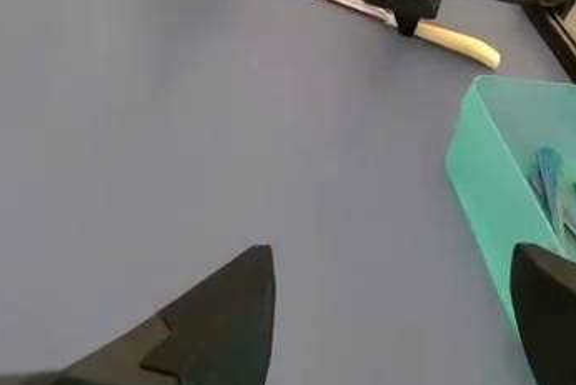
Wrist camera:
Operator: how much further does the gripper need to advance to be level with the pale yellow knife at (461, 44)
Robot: 41.3 centimeters.
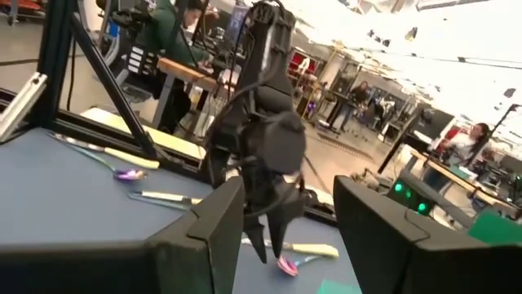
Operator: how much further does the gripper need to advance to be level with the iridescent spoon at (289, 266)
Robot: 25.5 centimeters.
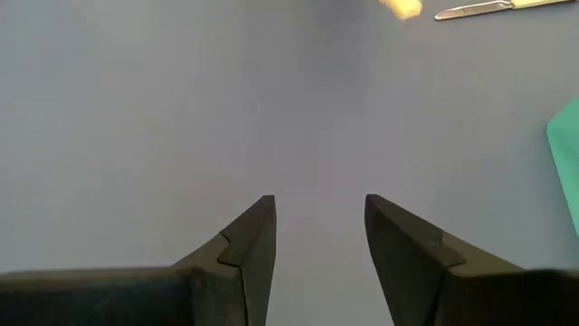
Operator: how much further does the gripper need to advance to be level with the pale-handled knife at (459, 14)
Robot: 27.9 centimeters.
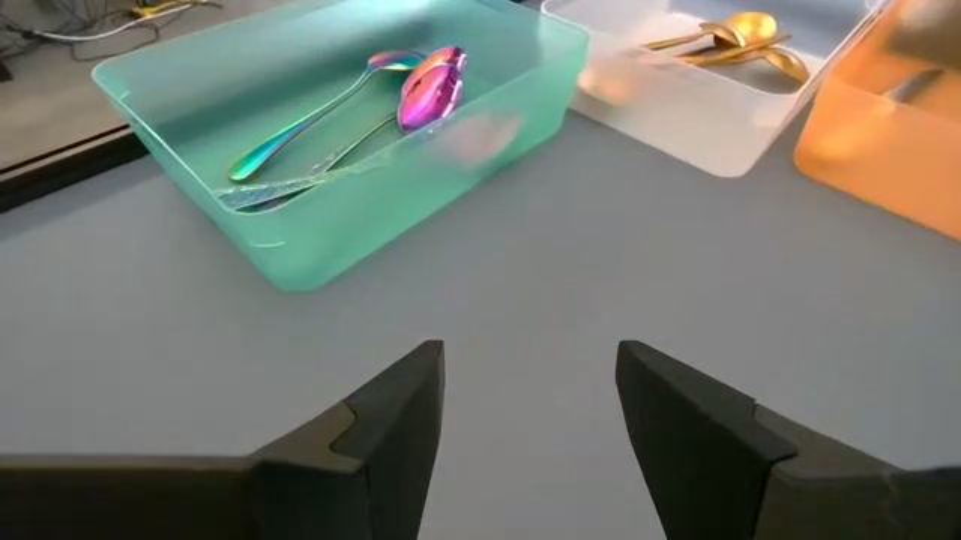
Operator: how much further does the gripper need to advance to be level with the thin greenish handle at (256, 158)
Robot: 22.9 centimeters.
